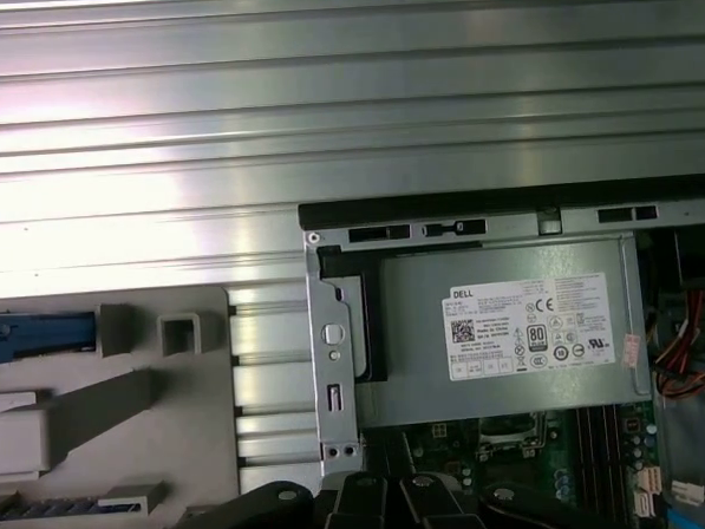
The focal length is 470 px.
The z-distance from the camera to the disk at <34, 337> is 26 centimeters.
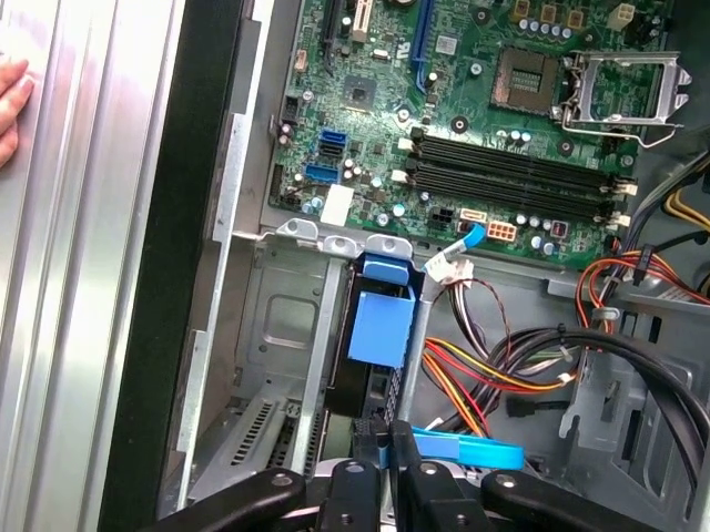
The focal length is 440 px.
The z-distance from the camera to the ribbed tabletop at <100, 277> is 32 centimeters.
